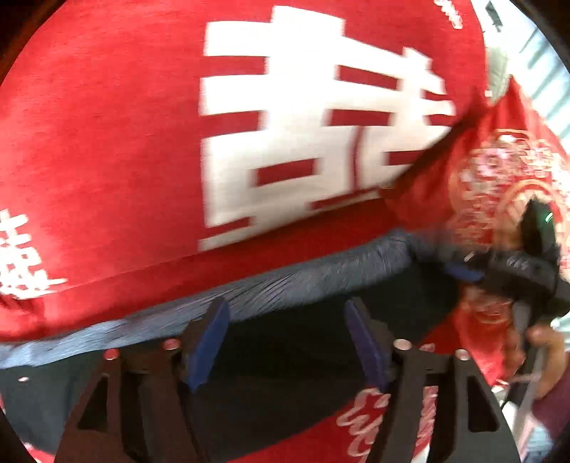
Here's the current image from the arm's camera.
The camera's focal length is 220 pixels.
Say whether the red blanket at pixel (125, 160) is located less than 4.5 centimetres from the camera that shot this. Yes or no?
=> no
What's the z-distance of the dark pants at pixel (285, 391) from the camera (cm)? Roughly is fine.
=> Around 17 centimetres.
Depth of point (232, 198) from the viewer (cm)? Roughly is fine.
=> Roughly 18 centimetres.
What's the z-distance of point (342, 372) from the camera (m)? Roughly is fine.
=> Its depth is about 0.19 metres.
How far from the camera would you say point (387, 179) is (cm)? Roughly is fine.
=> Point (387, 179) sits about 26 centimetres away.
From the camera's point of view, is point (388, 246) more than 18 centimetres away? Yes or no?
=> yes
